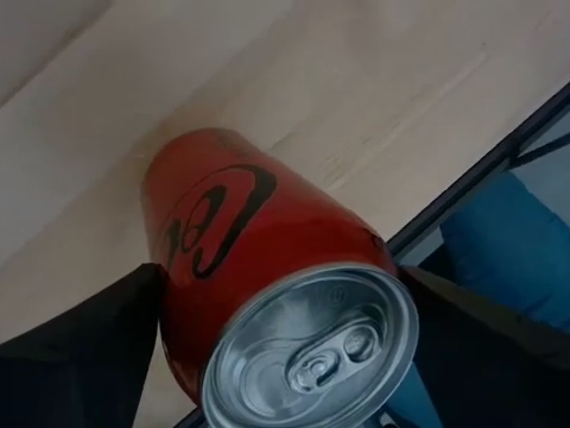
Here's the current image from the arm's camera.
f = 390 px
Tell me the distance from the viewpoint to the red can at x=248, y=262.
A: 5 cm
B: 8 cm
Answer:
B: 8 cm
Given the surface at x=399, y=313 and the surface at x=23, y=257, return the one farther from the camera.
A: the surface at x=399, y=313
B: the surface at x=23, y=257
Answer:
B: the surface at x=23, y=257
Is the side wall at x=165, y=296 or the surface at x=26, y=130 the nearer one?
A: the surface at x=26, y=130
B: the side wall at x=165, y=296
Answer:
B: the side wall at x=165, y=296
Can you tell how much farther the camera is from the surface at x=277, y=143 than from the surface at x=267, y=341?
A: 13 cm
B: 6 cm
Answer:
A: 13 cm
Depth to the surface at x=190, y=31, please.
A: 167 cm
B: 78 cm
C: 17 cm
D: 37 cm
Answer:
C: 17 cm
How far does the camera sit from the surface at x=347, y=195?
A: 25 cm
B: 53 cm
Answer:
A: 25 cm
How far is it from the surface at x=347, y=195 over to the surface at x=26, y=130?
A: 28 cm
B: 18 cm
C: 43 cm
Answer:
B: 18 cm
